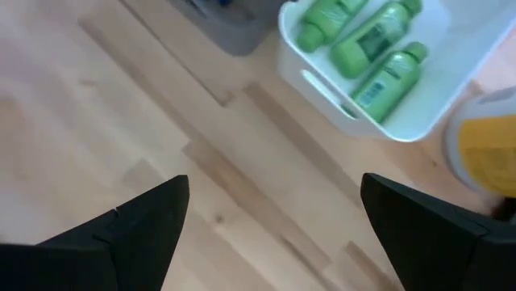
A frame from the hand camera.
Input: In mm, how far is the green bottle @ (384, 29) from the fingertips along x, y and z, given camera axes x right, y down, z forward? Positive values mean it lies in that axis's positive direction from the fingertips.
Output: (108, -125, 134)
